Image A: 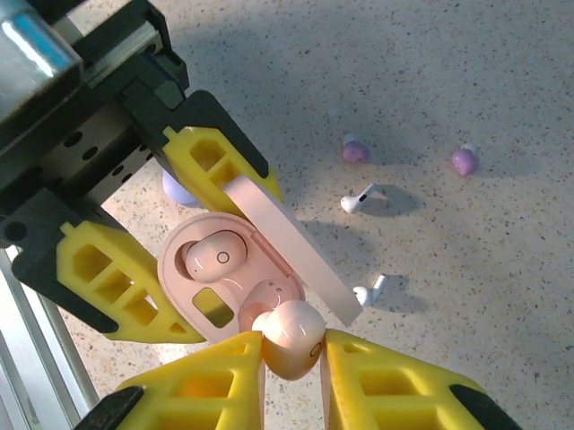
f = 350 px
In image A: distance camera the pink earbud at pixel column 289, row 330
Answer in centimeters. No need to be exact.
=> 8 centimeters or so.
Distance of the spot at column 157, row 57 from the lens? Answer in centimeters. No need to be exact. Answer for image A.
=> Approximately 13 centimeters.
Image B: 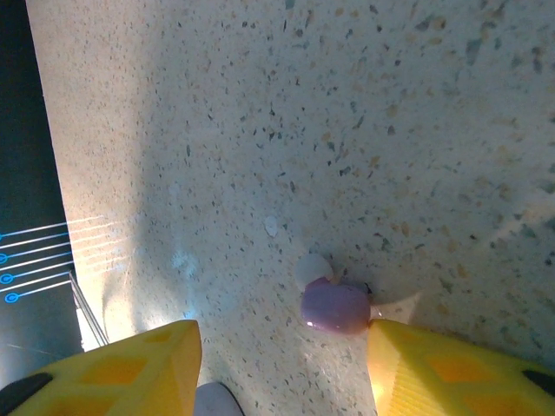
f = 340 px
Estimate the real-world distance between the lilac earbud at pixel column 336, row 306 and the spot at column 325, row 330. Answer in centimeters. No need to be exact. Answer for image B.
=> About 1 centimeter.
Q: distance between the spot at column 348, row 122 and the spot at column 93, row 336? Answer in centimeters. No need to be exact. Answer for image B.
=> 59 centimeters or so.
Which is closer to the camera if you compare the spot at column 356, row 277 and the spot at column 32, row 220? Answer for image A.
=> The nearer one is the spot at column 32, row 220.
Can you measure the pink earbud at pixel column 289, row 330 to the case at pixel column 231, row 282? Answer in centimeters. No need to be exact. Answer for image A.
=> Roughly 5 centimeters in a straight line.
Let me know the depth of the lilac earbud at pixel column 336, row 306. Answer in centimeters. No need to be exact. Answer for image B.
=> About 9 centimeters from the camera.
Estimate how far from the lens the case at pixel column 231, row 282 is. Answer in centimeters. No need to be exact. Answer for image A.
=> Around 12 centimeters.
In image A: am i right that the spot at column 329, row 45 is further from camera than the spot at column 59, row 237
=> Yes.
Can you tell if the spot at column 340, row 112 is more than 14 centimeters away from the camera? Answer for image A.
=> Yes.
